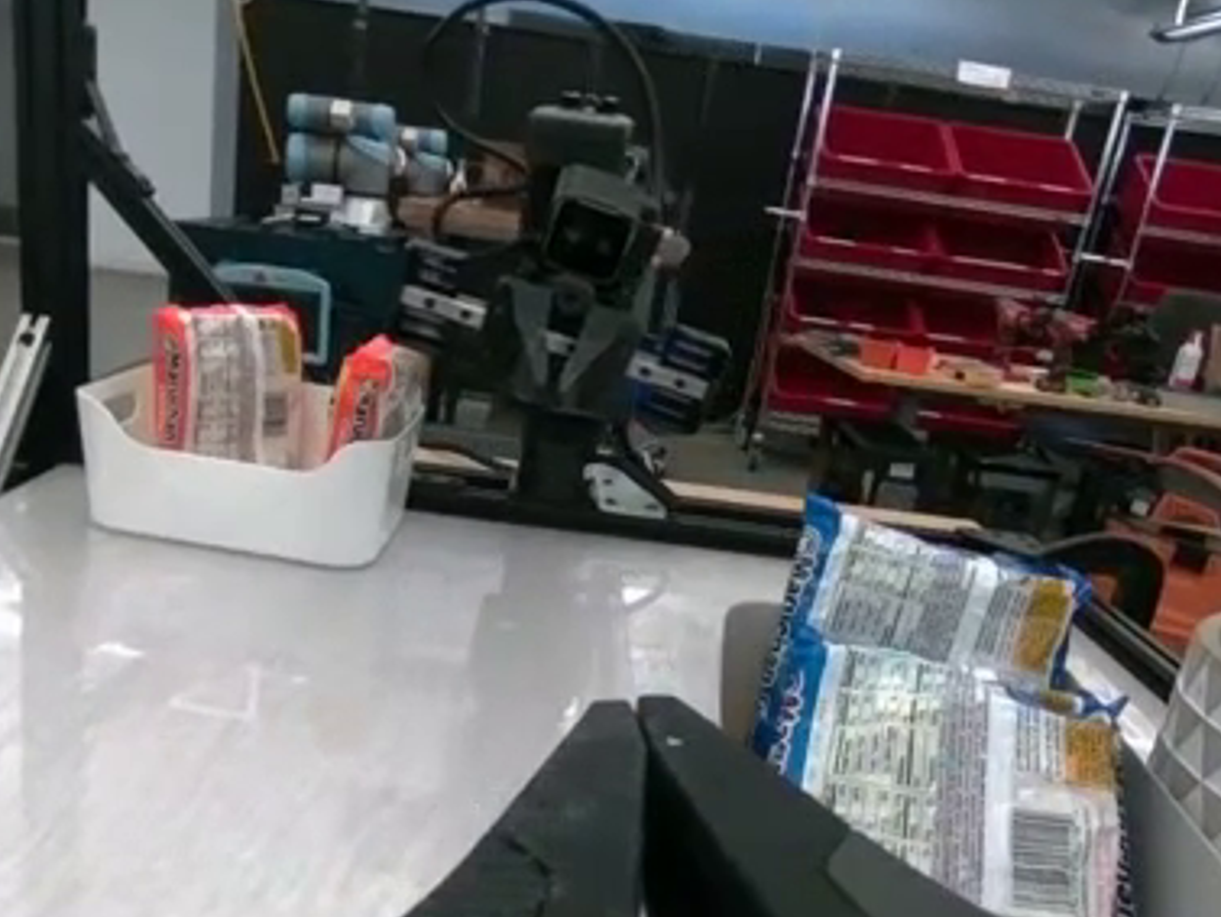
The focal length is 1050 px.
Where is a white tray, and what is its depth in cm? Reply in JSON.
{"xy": [315, 516], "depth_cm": 61.3}
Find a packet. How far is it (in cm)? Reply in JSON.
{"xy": [963, 776], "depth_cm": 31.7}
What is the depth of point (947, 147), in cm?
387.0
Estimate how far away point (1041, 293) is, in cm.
390.0
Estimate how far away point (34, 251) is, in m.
0.692
